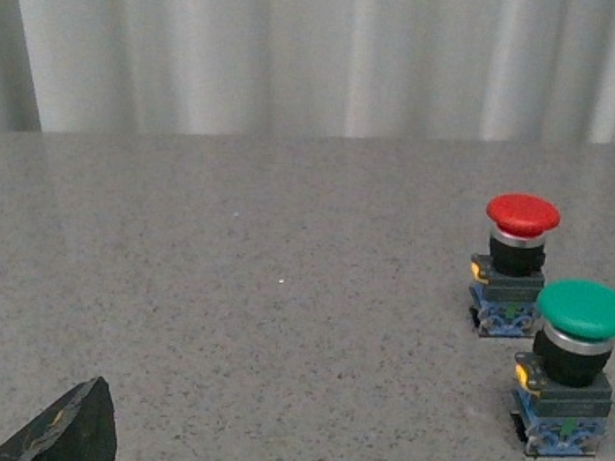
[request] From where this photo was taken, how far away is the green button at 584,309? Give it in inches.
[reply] Somewhere near 10 inches.
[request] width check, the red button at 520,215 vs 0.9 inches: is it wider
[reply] yes
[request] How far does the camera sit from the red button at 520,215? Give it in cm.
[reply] I'd estimate 34 centimetres.
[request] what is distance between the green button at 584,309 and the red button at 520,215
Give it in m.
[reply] 0.09 metres or so.
